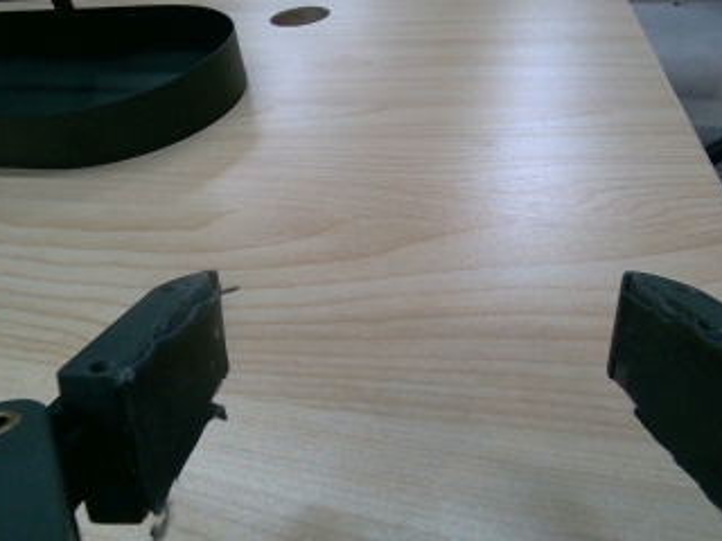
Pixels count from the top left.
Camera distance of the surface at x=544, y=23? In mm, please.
~339 mm
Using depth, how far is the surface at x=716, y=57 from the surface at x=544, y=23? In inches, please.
~78.2 in
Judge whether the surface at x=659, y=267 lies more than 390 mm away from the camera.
No
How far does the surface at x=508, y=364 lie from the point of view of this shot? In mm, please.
~142 mm
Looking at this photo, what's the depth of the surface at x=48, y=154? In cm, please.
~25.3 cm
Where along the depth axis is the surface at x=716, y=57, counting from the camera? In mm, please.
~1783 mm
